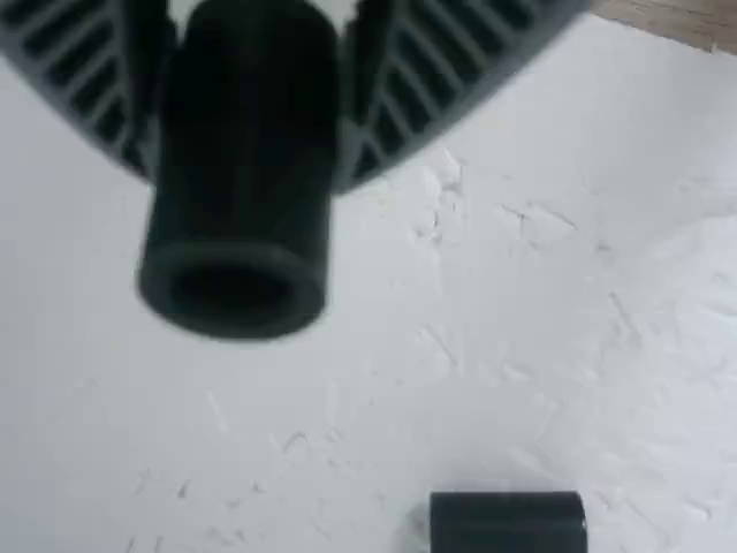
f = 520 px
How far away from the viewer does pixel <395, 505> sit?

Depth: 25.9 cm.

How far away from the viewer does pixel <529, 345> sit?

Depth: 26.2 cm.

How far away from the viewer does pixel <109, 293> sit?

Depth: 25.4 cm.

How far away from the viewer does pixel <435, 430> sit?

Depth: 26.0 cm.

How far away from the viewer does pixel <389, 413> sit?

Depth: 26.0 cm.

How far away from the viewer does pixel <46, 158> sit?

Depth: 25.1 cm.

